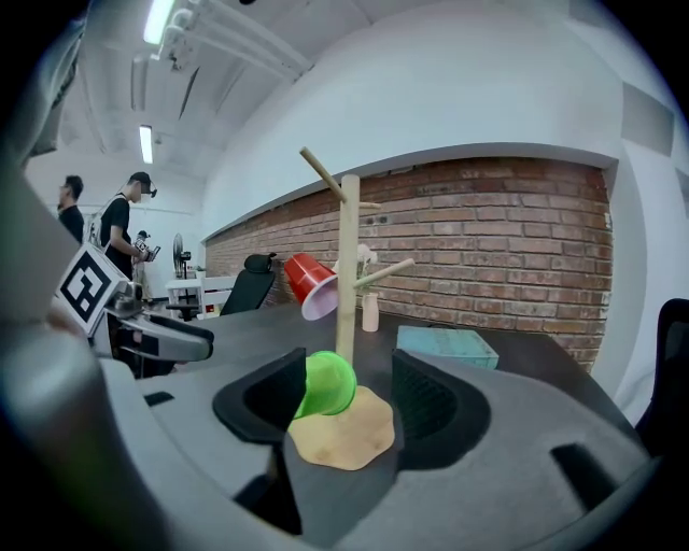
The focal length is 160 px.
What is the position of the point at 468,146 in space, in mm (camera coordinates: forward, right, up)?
(410, 440, 440)

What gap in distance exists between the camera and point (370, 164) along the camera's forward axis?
633 millimetres

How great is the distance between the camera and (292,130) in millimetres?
958

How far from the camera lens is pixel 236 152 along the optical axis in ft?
5.759

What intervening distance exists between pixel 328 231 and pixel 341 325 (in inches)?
32.31

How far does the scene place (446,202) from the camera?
578 mm

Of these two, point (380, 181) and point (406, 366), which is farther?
point (380, 181)

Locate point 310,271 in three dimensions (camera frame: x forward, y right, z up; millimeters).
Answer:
(193, -42, -2)

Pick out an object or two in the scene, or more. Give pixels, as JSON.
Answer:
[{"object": "green cup", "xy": [322, 384]}]

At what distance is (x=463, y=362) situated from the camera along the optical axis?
29.6 cm

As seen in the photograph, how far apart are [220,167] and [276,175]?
2.639 metres

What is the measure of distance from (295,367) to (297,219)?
1159 mm

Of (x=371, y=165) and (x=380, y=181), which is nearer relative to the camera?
(x=371, y=165)

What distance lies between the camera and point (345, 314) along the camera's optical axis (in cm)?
17.8

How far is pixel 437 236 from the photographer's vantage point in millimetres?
607

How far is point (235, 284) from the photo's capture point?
1.209m

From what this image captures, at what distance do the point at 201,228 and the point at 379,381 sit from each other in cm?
459.5

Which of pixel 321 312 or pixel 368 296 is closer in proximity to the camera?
pixel 321 312
